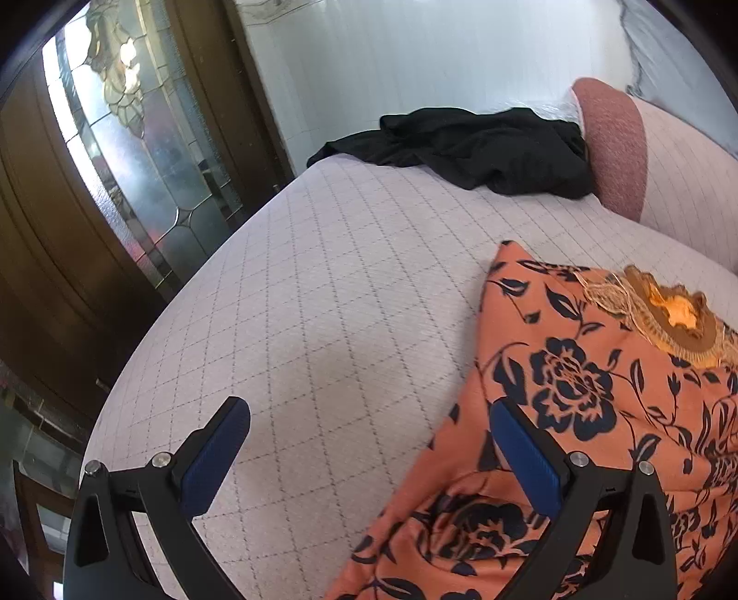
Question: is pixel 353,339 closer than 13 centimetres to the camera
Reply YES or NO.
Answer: NO.

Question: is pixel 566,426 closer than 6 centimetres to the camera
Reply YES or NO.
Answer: NO.

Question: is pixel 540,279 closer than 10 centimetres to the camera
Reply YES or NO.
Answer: NO.

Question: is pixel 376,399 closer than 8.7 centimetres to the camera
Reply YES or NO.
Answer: NO.

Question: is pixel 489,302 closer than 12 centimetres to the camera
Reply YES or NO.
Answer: NO.

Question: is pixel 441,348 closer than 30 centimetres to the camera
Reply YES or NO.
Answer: YES.

